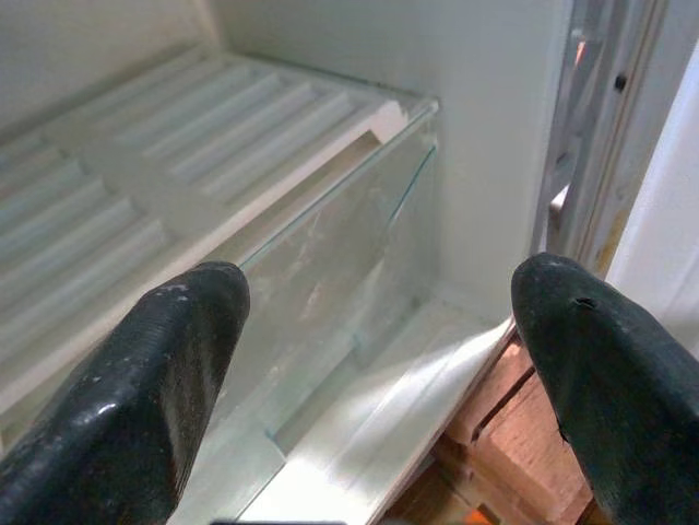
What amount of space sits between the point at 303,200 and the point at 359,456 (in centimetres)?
22.3

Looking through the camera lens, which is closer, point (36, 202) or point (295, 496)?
point (36, 202)

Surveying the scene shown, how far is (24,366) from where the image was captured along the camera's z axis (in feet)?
0.606

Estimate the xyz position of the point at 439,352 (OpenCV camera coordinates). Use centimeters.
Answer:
(8.0, 8.5, 41.5)

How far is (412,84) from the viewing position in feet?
1.034

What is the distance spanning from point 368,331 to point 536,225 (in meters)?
0.170

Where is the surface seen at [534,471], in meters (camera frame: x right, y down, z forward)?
(0.160, 0.185, 0.392)

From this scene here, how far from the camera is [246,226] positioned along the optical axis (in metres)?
0.244

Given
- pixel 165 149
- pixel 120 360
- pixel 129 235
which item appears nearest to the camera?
pixel 120 360

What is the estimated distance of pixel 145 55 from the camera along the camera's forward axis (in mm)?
396

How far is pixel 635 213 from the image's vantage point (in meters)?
0.290

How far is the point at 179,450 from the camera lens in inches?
2.72

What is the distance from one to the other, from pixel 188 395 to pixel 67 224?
213 millimetres

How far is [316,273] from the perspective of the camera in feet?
1.017

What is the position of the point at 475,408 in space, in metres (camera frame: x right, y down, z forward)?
(0.120, 0.144, 0.438)

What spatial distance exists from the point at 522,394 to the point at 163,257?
14.25 inches

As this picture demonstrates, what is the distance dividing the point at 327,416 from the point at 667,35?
1.133 feet

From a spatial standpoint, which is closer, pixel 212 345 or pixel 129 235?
pixel 212 345

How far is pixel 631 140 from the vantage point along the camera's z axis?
260 millimetres

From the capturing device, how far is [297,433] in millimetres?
374

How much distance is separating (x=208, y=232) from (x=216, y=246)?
0.048ft

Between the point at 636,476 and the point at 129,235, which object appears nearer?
the point at 636,476

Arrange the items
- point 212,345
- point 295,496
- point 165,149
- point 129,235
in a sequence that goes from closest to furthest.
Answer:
point 212,345
point 129,235
point 165,149
point 295,496
